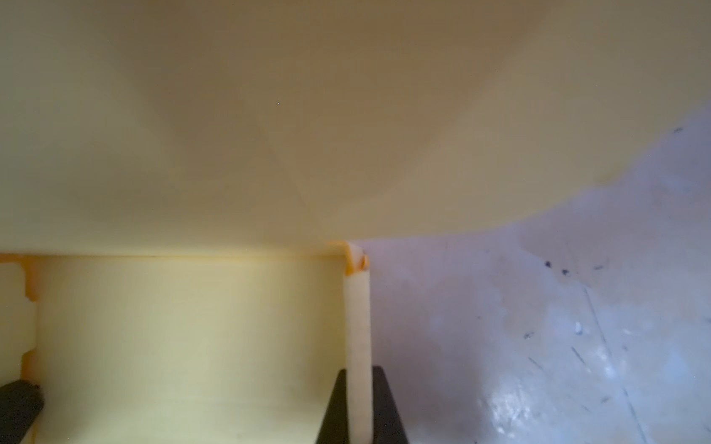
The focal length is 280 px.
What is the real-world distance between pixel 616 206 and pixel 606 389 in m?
0.054

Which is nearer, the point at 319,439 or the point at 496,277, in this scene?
the point at 319,439

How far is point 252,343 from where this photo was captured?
0.353 ft

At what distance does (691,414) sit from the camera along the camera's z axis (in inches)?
3.33

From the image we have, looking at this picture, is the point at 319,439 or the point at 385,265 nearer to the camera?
the point at 319,439

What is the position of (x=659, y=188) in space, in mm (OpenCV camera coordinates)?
(95, -10, 88)

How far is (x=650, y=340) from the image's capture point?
0.087 meters

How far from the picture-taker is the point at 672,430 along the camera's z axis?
0.280 feet

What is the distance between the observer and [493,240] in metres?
0.097

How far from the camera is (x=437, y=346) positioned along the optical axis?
3.91 inches

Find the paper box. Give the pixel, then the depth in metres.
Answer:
(190, 329), 0.109 metres

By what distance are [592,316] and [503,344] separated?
0.093 feet

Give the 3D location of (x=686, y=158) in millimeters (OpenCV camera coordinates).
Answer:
(102, -18, 87)

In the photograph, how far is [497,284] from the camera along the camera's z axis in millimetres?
96

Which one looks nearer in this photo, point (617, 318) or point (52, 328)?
point (617, 318)

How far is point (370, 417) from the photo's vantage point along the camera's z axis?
6.8 centimetres

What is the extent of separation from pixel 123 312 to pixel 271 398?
0.221 feet

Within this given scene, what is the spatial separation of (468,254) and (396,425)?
0.184ft
